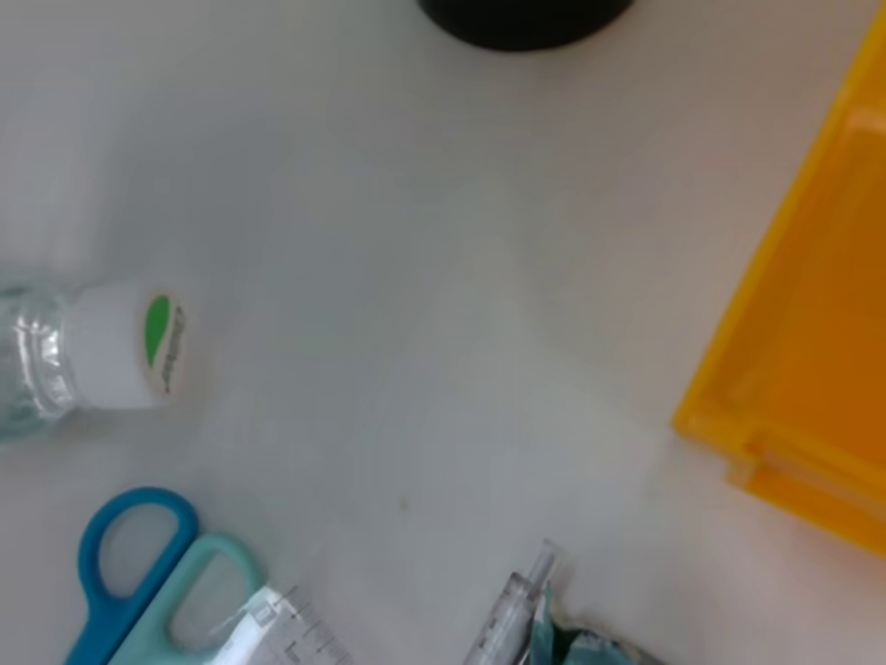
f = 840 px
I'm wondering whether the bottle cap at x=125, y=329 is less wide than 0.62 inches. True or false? false
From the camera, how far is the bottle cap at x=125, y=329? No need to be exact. 8 inches
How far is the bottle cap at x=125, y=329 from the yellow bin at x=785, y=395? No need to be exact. 6 inches
